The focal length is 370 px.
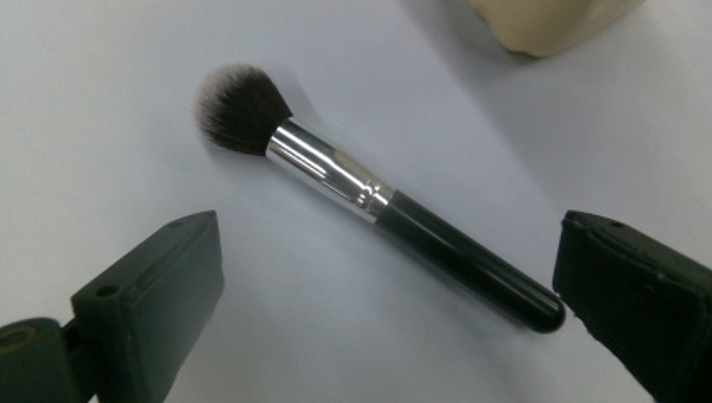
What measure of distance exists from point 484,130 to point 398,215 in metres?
0.058

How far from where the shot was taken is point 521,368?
0.141m

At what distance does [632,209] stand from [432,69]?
103mm

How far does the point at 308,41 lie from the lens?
165 mm

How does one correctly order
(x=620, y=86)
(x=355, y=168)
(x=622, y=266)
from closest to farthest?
1. (x=622, y=266)
2. (x=355, y=168)
3. (x=620, y=86)

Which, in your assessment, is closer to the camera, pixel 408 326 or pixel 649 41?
pixel 408 326

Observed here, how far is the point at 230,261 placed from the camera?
0.149 metres

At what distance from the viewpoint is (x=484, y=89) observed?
161 millimetres

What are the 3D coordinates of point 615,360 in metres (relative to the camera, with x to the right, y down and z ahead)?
(0.101, 0.062, 0.141)

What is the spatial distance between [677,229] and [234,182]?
0.186 meters

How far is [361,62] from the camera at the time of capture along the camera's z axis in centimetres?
16.3

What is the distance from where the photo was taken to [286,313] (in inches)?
5.71

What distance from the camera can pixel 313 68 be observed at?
0.163 meters

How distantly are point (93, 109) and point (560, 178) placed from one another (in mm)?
205

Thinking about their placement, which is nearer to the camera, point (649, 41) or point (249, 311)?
point (249, 311)

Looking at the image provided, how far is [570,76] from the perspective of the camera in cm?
16.2

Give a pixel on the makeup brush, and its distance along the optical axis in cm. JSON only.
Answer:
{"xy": [370, 195], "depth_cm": 13.7}

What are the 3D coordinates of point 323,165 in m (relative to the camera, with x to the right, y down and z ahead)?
(-0.012, -0.013, 0.138)
